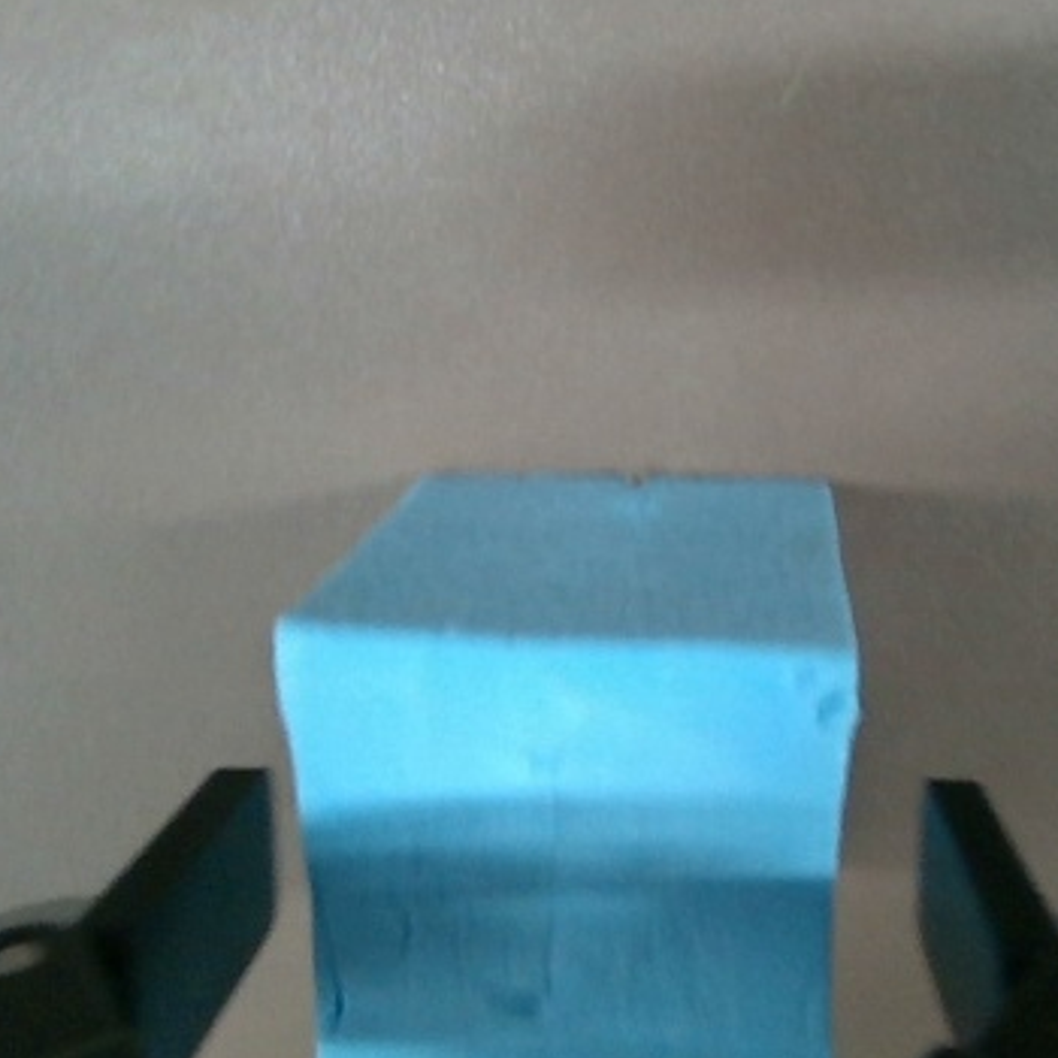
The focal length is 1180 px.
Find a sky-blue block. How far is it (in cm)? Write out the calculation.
Pixel: (572, 687)
Endpoints: (300, 799), (841, 799)
Size in the image = 841 - 300 = 541 px
Real size: about 5.2 cm
Distance = focal length * real size / size in the image = 1180 * 5.2 / 541 = 11.3 cm
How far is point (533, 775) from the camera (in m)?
0.11
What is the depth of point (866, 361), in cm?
16.7
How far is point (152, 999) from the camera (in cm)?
11.8
